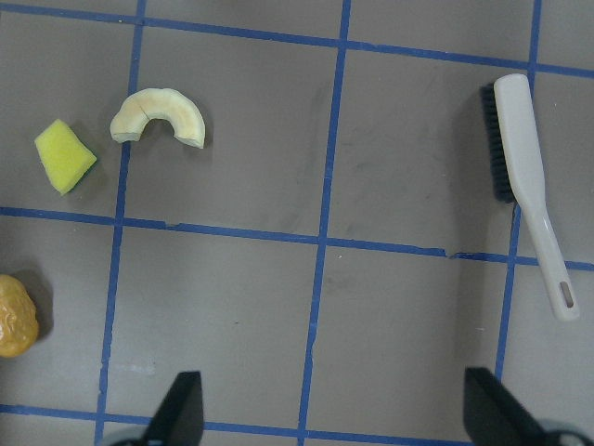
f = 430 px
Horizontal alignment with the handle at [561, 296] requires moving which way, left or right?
right
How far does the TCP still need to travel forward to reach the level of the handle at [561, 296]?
312 millimetres
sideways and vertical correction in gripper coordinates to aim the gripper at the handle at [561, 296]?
right by 280 millimetres, down by 53 millimetres
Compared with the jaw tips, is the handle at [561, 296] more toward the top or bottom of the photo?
top
